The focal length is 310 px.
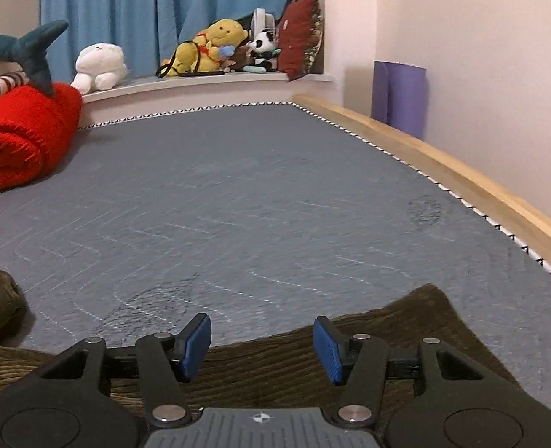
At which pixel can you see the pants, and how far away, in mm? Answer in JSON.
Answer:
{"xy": [412, 315], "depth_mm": 270}

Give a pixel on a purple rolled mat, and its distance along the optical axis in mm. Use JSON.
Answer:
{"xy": [399, 95], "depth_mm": 959}

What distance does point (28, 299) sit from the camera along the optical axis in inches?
11.36

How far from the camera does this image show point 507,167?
0.72m

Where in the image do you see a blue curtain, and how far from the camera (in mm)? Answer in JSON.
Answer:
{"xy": [164, 11], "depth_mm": 1465}

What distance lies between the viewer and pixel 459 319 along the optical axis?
0.27 metres

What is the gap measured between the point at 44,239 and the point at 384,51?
1370 millimetres

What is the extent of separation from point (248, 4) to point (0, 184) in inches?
68.29

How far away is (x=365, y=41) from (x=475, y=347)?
4.500 feet

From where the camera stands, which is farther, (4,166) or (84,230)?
(4,166)

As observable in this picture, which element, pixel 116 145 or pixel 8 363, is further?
pixel 116 145

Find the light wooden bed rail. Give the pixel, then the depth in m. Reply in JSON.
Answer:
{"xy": [476, 184], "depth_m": 0.478}

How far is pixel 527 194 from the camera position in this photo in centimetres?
66.6

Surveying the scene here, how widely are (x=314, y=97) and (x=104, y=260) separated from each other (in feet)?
3.62

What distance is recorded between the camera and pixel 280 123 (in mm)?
952

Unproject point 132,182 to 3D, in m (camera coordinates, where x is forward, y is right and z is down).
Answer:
(0.582, -0.288, -0.088)

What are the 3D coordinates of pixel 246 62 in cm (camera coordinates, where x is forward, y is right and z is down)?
(134.9, -13.2, -77.7)

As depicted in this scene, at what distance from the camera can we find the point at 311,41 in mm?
1139

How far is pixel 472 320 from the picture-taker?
0.880 ft

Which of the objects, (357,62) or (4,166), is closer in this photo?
(4,166)

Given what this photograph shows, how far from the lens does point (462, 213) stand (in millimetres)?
463
